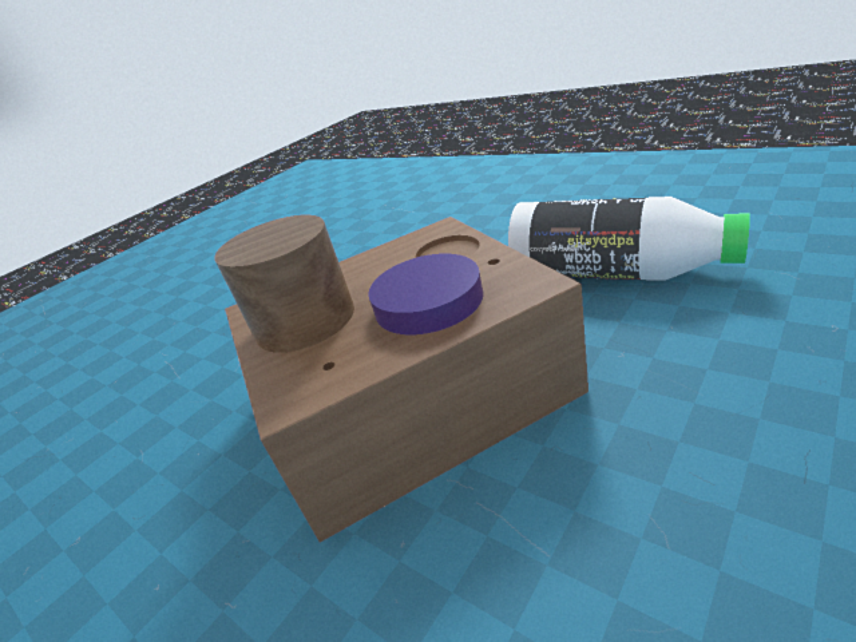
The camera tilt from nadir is 58°.
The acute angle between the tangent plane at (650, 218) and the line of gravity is 55°.
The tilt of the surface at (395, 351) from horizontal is 0°.
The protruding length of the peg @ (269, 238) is 5 centimetres.
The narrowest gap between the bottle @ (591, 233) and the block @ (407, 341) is 3 centimetres.
